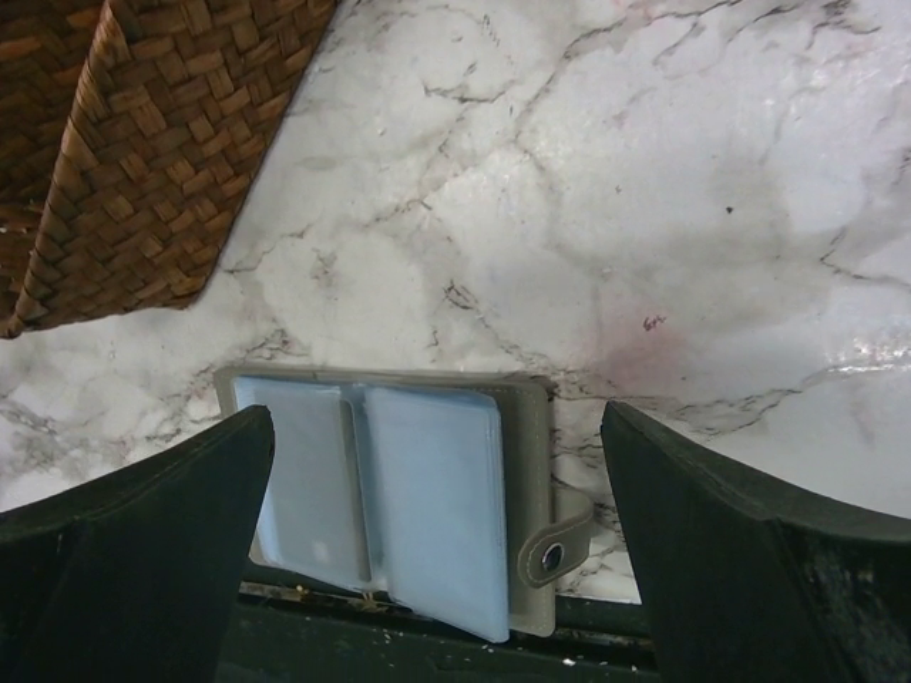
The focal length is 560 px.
- how much further does the gripper need to advance to be level with the wicker tray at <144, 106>
Answer in centimeters.
- Approximately 8.4 centimeters
- How far does the card holder at <422, 548> lie from the point of view of this shot in centimeters?
- Approximately 22.4 centimeters
- From the jaws, how far left or right is the card holder at <422, 548> in centimeters?
- 0.9 centimeters left
- State whether the wicker tray appears left or right of the gripper.
- Left
